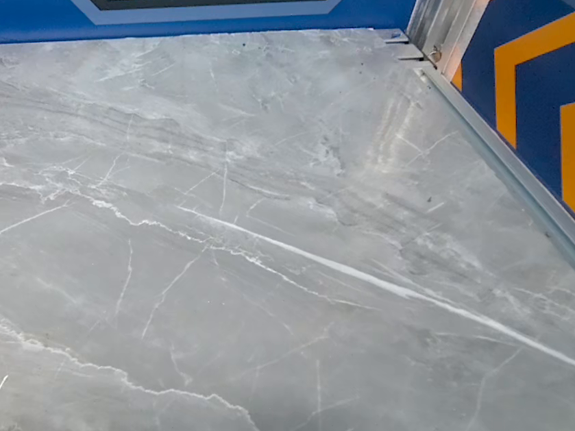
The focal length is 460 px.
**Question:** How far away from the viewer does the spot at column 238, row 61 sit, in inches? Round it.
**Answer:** approx. 15 inches

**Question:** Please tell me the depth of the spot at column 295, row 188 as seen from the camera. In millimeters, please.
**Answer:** approx. 282 millimeters

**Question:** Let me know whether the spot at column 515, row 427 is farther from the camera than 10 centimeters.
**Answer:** yes

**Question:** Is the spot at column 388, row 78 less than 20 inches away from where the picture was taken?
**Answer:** yes

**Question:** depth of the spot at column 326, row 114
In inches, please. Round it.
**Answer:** approx. 14 inches

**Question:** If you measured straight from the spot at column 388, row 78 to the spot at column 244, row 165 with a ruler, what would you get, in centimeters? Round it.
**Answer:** approx. 16 centimeters

